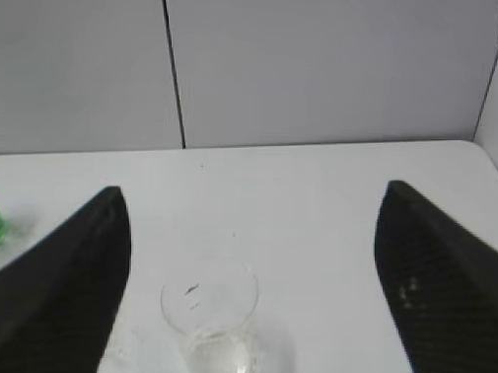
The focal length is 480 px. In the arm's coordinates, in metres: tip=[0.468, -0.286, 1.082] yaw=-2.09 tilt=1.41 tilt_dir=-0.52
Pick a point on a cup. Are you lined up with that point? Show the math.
Cup: at (210, 315)
Spot straight below the gripper: below the image
Gap right in the image ≈ -0.035 m
Gap up in the image ≈ 0.184 m
Image right, in the arm's axes = (cos(yaw), sin(yaw)) = (cos(-2.09), sin(-2.09)) = (-0.496, -0.868)
Image up, in the arm's axes = (-sin(yaw), cos(yaw)) = (0.868, -0.496)
Move = gap right · image right + gap up · image up = -0.035 · (-0.496, -0.868) + 0.184 · (0.868, -0.496) = (0.177, -0.061) m
New position = tip + move = (0.468, -0.286) + (0.177, -0.061) = (0.645, -0.347) m
Length of the move = √(0.177² + (-0.061)²) = 0.187 m
Lined up (within 0.02 m)? 0.187 ≥ 0.02, so no
